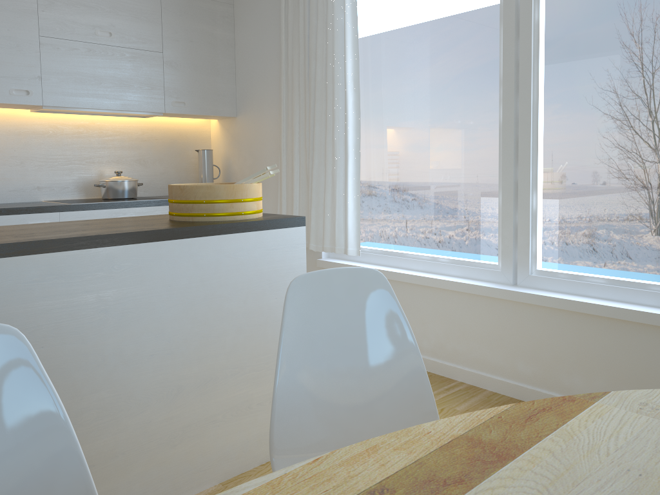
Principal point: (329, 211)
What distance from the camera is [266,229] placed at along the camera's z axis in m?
2.18

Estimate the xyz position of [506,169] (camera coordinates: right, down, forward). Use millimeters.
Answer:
(880, -207, 2836)

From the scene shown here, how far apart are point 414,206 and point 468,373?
97 cm

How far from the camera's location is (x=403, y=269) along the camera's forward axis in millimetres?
3335

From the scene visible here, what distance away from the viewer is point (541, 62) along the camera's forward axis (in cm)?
271

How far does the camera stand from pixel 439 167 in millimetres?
3171

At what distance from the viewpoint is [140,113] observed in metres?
3.91

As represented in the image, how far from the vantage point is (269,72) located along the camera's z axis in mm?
4092

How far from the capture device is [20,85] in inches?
133

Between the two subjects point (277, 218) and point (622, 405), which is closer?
point (622, 405)

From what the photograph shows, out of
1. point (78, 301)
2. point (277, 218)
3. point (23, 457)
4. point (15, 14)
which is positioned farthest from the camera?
point (15, 14)

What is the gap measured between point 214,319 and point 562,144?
1762 mm

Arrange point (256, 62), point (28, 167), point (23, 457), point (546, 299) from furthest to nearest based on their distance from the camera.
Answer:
point (256, 62), point (28, 167), point (546, 299), point (23, 457)

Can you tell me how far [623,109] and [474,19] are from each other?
91cm

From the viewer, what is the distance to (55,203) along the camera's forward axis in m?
3.59

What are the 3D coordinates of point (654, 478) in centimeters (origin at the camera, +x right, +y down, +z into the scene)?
(43, 35, 75)

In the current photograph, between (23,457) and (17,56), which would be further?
(17,56)

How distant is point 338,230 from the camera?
351 cm

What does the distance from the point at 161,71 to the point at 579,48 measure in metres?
2.71

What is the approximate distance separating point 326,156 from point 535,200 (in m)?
1.32

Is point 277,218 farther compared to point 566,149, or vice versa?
point 566,149

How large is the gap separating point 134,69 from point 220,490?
2.82 m

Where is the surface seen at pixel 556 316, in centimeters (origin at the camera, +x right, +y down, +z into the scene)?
(105, 48, 263)
